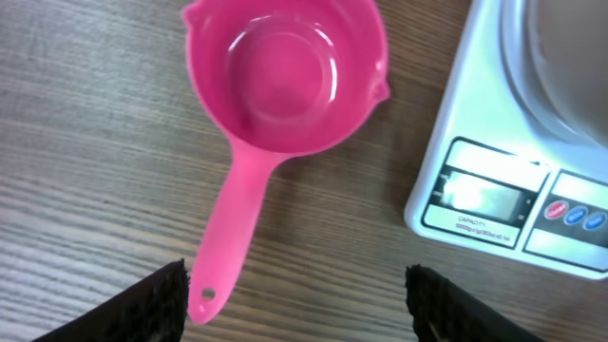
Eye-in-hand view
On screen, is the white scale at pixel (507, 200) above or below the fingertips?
above
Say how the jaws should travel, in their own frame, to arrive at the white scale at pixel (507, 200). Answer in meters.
0.122 meters right, 0.024 meters down, 0.086 meters forward
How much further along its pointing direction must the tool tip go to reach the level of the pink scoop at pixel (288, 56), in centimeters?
11.1 centimeters
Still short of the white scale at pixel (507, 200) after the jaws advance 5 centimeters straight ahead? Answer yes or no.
yes
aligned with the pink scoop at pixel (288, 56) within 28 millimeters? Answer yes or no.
no
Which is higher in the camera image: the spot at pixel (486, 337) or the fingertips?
the fingertips
